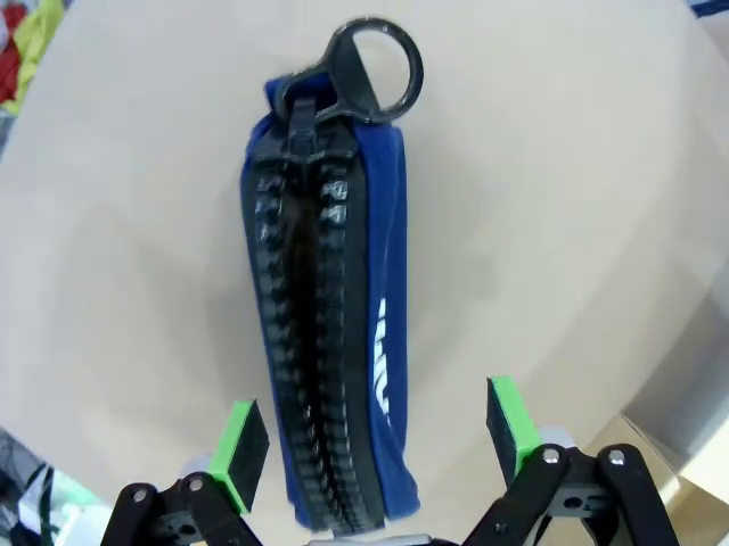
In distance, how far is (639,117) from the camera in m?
0.21

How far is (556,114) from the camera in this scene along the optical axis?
210mm

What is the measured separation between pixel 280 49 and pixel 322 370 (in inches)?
6.54

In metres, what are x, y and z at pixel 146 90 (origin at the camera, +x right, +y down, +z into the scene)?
(-0.123, -0.105, 0.191)

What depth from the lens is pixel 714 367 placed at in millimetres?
278

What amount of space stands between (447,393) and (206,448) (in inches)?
6.75

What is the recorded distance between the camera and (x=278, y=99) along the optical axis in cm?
12.6

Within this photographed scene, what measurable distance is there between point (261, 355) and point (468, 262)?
13.5 centimetres

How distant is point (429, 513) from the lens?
291 mm

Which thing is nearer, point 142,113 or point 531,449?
point 531,449

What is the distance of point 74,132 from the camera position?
0.19 meters

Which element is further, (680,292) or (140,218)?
(680,292)

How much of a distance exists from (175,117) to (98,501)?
0.53 metres

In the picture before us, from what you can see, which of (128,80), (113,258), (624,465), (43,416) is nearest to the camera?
(624,465)

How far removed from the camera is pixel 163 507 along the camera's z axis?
0.09 m

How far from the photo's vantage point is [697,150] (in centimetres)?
22.0

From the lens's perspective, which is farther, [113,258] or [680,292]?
[680,292]

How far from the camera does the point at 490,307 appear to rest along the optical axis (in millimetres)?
242

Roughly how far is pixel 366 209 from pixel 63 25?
9.32 inches

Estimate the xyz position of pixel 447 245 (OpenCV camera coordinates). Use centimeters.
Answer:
(4.6, -1.9, 22.9)

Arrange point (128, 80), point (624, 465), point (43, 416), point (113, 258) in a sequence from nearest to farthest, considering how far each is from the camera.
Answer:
point (624, 465) < point (128, 80) < point (113, 258) < point (43, 416)

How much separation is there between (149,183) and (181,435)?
0.560 ft

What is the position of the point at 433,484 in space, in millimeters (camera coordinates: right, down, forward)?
(51, 155, 281)
